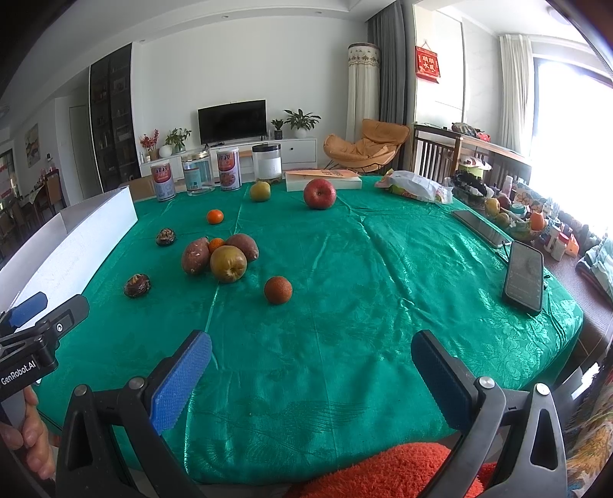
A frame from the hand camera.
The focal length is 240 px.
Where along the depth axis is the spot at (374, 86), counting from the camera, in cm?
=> about 216.5 centimetres
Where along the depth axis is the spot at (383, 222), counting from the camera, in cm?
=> about 45.0 centimetres
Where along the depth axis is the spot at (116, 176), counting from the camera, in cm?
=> about 236.2 centimetres
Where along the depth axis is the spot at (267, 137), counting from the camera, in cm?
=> about 267.6 centimetres
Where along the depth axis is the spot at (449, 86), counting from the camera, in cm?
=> about 178.3 centimetres
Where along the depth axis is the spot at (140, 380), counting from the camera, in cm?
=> about 6.1 centimetres
